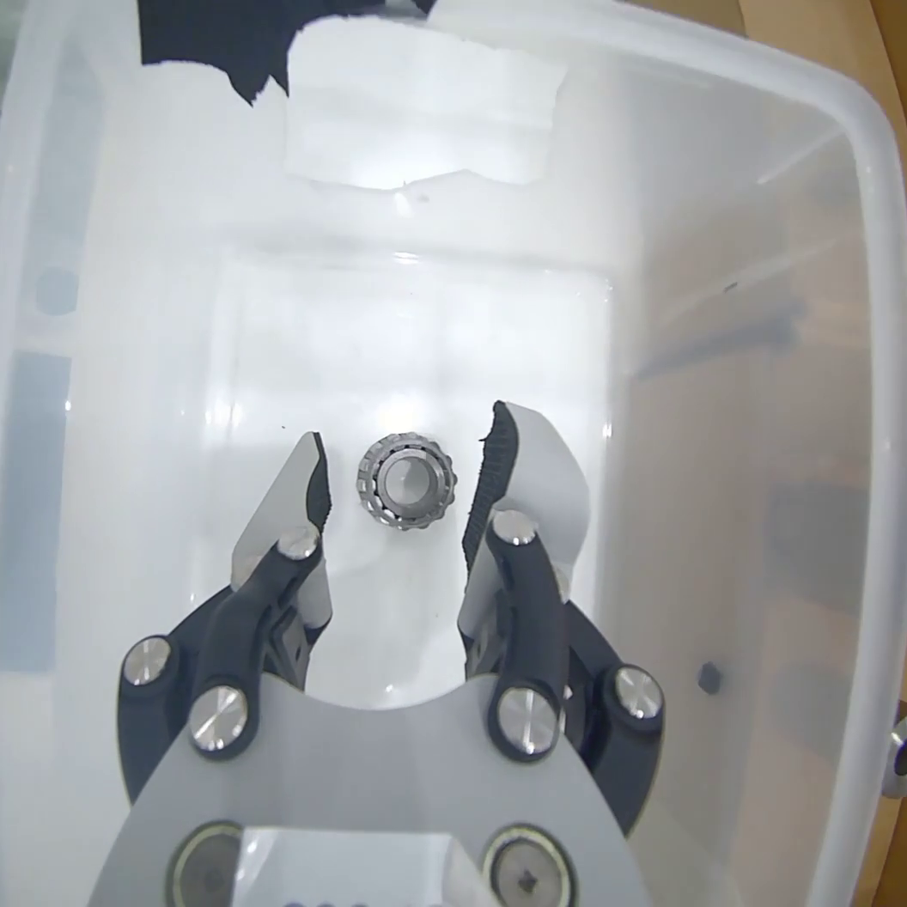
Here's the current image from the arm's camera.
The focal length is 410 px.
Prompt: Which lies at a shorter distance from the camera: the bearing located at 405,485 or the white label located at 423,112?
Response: The white label

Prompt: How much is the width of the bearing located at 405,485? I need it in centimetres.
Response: 3.7 cm

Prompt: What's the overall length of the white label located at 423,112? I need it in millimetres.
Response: 68 mm

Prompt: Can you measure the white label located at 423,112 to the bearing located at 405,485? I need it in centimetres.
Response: 11.5 cm

